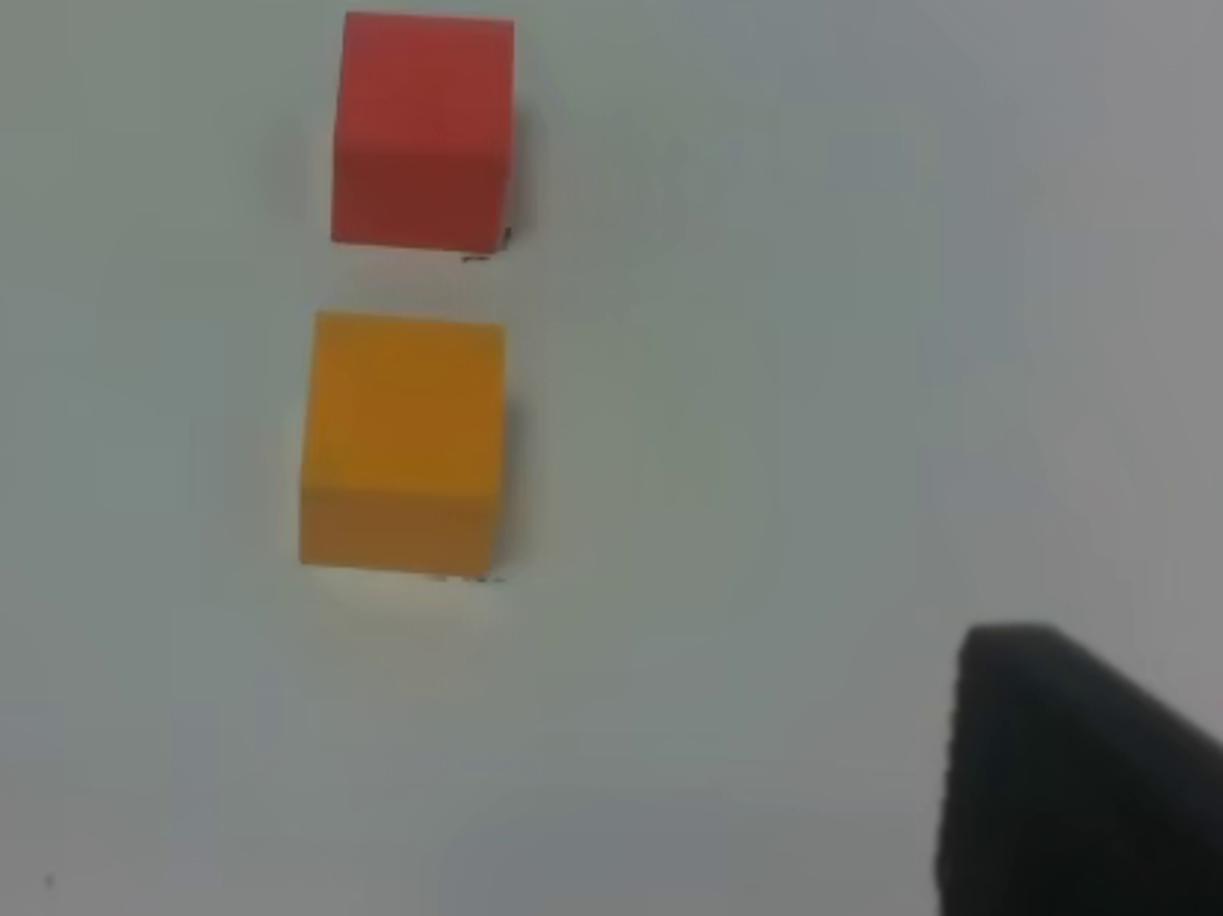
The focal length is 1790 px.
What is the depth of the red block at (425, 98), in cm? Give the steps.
True span ≈ 5.5 cm
Edges: (418, 247), (429, 17)
Apparent span = √((429 - 418)² + (247 - 17)²) = 230 px
Depth = focal length · true span / apparent span = 1790 · 5.5 / 230 = 42.8 cm
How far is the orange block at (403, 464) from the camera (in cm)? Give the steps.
True span ≈ 5.4 cm
Edges: (395, 568), (415, 320)
Apparent span = √((415 - 395)² + (568 - 320)²) = 249 px
Depth = focal length · true span / apparent span = 1790 · 5.4 / 249 = 38.8 cm
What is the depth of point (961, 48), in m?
0.48
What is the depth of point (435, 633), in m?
0.39
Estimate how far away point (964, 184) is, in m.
0.46
